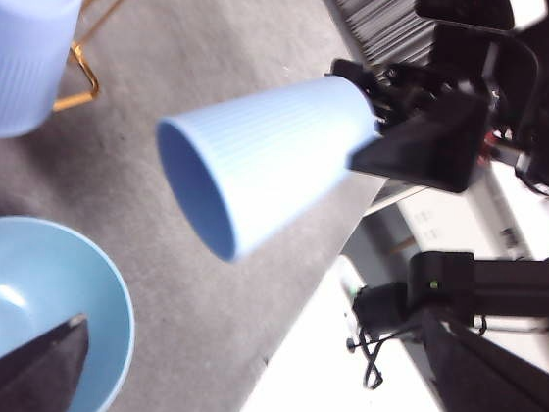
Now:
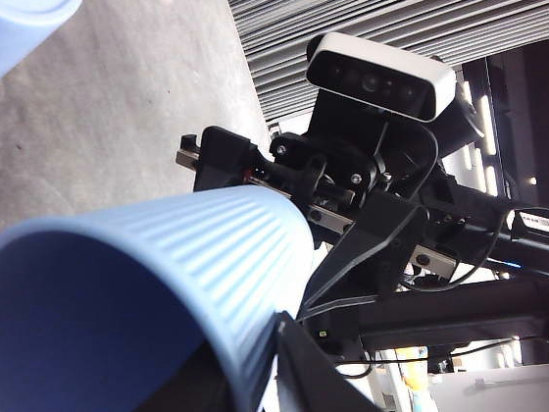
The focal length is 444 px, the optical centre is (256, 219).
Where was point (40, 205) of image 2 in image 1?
[141, 179]
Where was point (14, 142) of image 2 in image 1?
[117, 134]
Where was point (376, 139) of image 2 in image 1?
moved
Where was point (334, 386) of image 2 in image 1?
on the gripper
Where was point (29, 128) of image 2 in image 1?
[129, 124]
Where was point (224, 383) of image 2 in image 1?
on the gripper
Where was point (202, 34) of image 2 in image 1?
[292, 34]
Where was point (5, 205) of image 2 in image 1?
[112, 178]
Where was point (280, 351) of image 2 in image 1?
on the gripper
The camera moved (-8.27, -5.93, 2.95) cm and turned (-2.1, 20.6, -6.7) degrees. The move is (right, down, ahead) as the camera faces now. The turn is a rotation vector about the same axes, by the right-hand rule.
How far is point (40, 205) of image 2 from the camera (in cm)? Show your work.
Same point in image 1: (141, 179)
Lens distortion: small
Without the rotation = (141, 179) rotated by (2.1, -20.6, 6.7) degrees = (-49, 127)
Disparity in x = -49 - 40 = -89 px
Pixels from centre = -49 - 256 = -305 px
Depth = (focal length × move right - pixels from centre × move ahead) / disparity = (444 × (-8.27) - (-305) × 2.95) / (-89) = (-3671.88 - (-899.75)) / (-89) = -2772.13 / (-89) = 31.1 cm
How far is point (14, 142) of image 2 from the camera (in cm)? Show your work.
Same point in image 1: (117, 134)
Lens distortion: small
Without the rotation = (117, 134) rotated by (2.1, -20.6, 6.7) degrees = (-77, 68)
Disparity in x = -77 - 14 = -91 px
Pixels from centre = -77 - 256 = -333 px
Depth = (focal length × move right - pixels from centre × move ahead) / disparity = (444 × (-8.27) - (-333) × 2.95) / (-91) = (-3671.88 - (-982.35)) / (-91) = -2689.53 / (-91) = 29.6 cm
